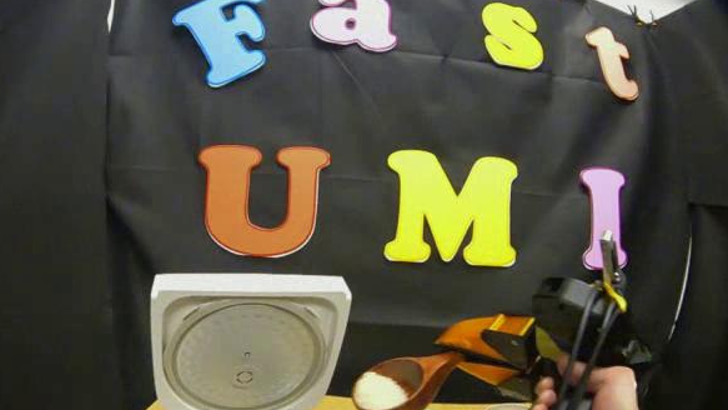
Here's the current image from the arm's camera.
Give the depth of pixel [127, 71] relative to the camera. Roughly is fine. Somewhere near 85 cm.
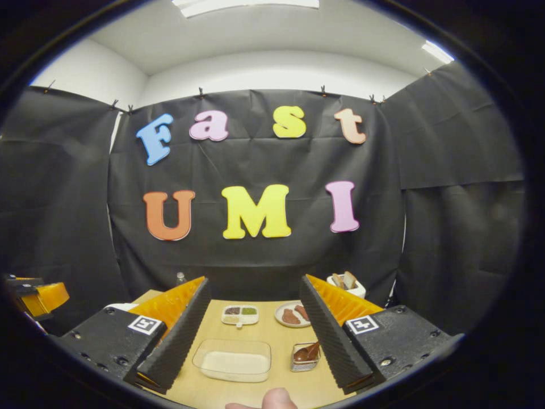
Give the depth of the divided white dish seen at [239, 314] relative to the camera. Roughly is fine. Somewhere near 66 cm.
